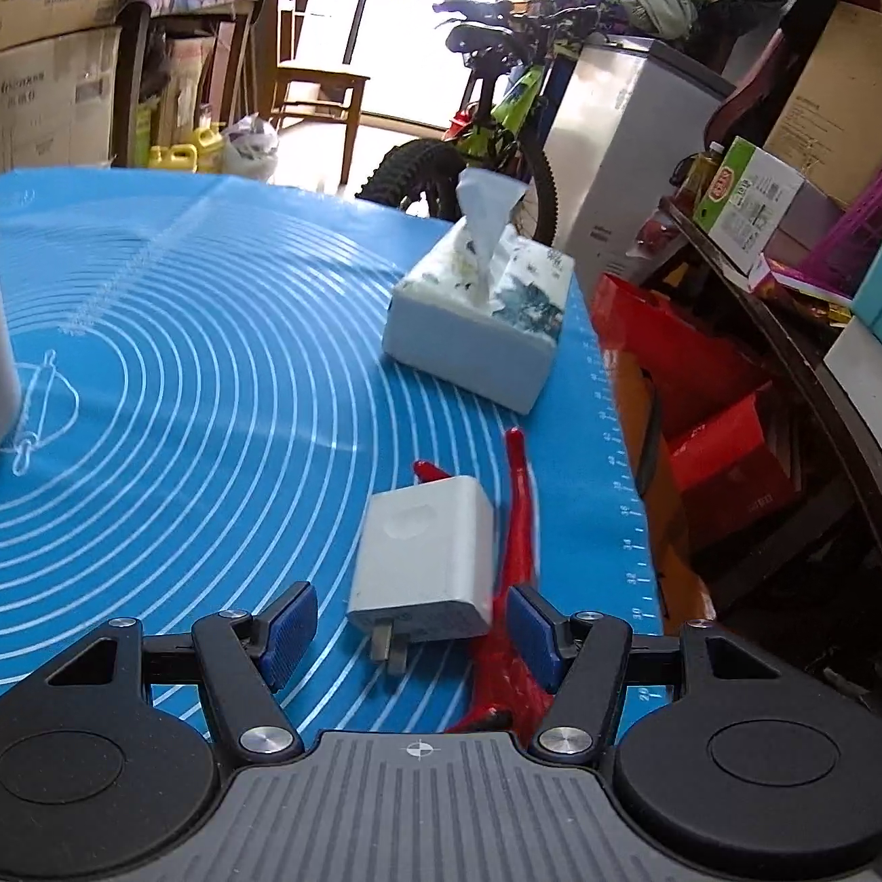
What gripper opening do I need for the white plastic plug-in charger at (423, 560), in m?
roughly 0.047m
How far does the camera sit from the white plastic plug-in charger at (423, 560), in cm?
roughly 16.0cm
